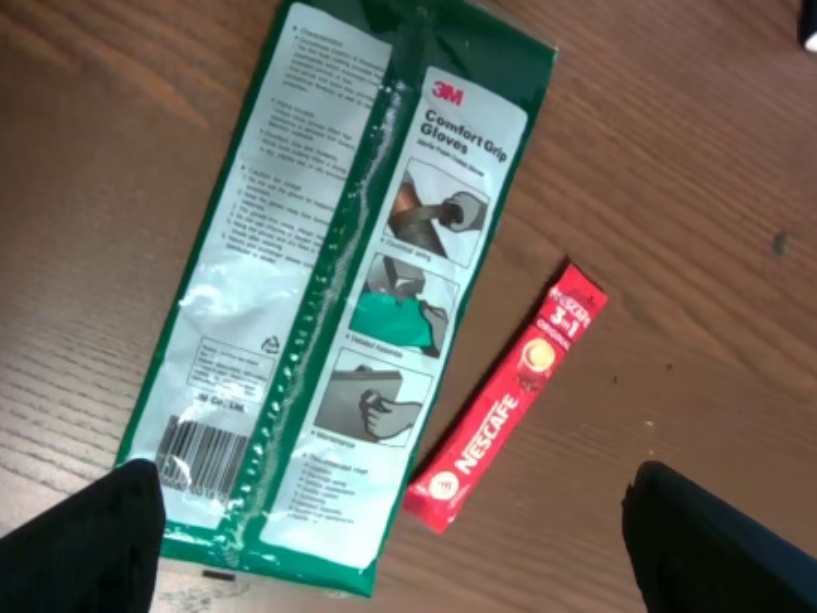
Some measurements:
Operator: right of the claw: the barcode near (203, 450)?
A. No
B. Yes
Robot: A. No
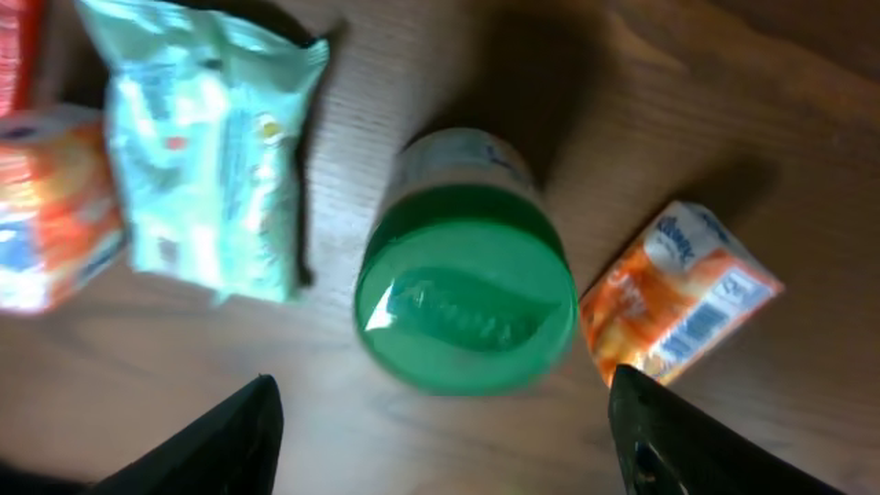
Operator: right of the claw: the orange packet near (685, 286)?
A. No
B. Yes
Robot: B. Yes
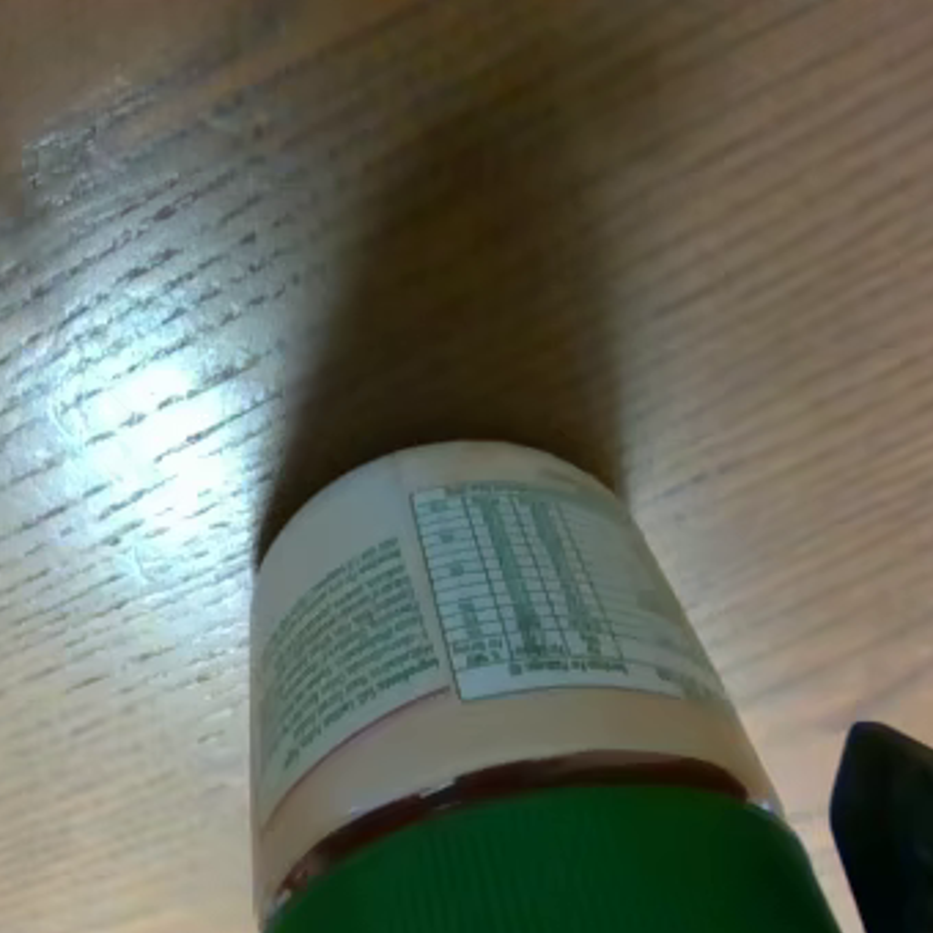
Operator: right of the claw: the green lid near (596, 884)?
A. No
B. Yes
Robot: B. Yes
